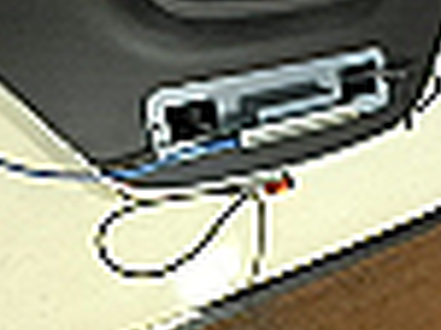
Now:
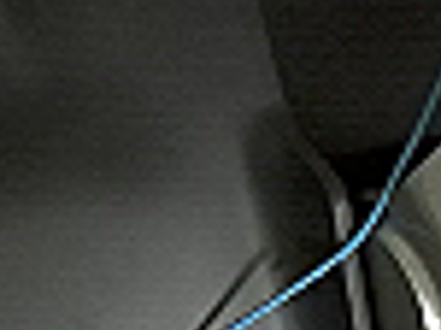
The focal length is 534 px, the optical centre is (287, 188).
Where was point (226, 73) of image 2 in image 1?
out of view
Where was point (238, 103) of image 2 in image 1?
out of view
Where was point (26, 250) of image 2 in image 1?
out of view
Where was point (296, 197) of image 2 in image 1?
out of view
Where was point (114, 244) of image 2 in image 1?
out of view
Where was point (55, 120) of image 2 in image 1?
out of view
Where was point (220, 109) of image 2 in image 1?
out of view
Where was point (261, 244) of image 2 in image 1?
out of view
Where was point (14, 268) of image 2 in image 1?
out of view
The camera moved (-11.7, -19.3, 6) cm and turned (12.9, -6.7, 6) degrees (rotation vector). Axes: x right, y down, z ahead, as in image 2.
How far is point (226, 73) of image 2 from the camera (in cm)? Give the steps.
In image 1: out of view, so can't triangulate
Estimated depth ≈ 30.5 cm
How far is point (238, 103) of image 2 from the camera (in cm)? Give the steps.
In image 1: out of view, so can't triangulate
Estimated depth ≈ 30.6 cm
